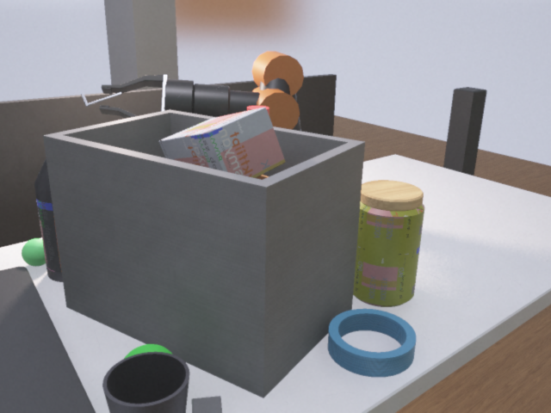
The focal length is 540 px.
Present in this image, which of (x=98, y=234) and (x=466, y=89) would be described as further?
(x=466, y=89)

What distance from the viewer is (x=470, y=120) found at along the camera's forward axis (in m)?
1.712

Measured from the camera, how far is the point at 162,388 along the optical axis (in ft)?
1.536

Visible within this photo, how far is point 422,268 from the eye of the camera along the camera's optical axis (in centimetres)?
80.2

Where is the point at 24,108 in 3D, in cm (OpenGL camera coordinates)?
(-47.6, 18.5, -103.6)

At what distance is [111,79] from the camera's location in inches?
108.58

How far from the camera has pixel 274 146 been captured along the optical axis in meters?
0.593

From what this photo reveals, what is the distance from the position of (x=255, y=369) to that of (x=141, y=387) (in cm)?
11.3

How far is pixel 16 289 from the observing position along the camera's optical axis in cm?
70.1

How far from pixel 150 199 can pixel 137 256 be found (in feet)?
0.246

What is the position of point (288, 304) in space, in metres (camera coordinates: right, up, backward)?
(0.013, -0.097, -0.536)

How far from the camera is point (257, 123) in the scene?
58.0cm

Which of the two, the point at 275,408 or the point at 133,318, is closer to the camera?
the point at 275,408

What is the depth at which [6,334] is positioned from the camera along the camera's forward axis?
609 mm

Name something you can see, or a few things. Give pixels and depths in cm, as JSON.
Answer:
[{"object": "box", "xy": [229, 144], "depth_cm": 56.0}, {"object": "jar", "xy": [388, 243], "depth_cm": 65.8}, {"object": "ball", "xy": [34, 253], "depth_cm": 76.5}]

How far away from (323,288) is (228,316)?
4.87 inches

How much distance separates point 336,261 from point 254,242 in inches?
6.41

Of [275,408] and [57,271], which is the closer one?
[275,408]
